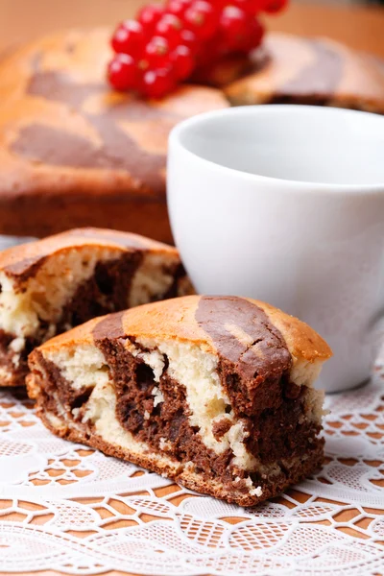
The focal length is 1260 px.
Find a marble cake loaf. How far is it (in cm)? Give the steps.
Location: (192, 394)
Opposite edges: (31, 368), (319, 411)
Size in pixels = sqrt((319 - 31)^2 + (411 - 368)^2) = 291 px
Physical size: about 8.0 cm
Depth = focal length * physical size / size in pixels = 1260 * 8.0 / 291 = 34.6 cm
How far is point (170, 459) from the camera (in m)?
0.351
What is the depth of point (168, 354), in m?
0.345
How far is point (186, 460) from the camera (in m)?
0.347
